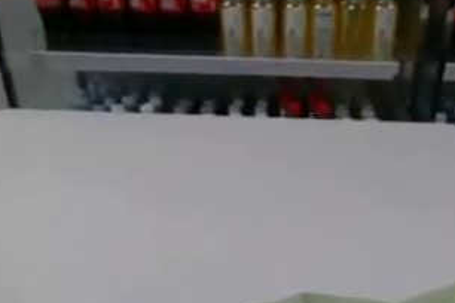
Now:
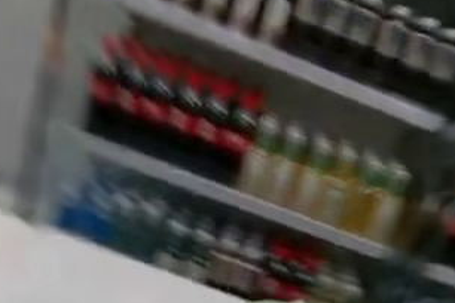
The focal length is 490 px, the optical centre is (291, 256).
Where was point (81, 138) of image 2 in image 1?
[57, 59]
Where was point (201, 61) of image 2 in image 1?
out of view
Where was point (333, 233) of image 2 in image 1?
[336, 66]
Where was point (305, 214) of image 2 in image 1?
[301, 57]
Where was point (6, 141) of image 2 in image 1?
out of view
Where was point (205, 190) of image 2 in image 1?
[192, 67]
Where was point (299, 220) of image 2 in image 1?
[296, 64]
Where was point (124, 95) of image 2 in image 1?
out of view
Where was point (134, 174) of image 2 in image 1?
[122, 83]
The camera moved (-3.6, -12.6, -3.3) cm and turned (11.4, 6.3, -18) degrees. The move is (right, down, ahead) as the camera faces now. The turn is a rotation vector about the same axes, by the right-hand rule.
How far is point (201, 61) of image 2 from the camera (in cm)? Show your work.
Same point in image 1: out of view, so can't triangulate
Estimated depth ≈ 144.6 cm
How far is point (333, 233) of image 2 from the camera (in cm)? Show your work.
Same point in image 1: (336, 66)
Lens distortion: small
With the camera's turn undone = (336, 66) rotated by (-11.4, -6.3, 18) degrees = (320, 184)
Parallax in y = 184 − 233 = -49 px
Pixels from centre = 184 − 256 = -72 px
Depth = (focal length × move down − pixels from centre × move ahead) ÷ parallax = (490 × (-12.6) − (-72) × (-3.3)) ÷ (-49) = (-6174 − 237.6) ÷ (-49) = -6411.6 ÷ (-49) = 130.8 cm
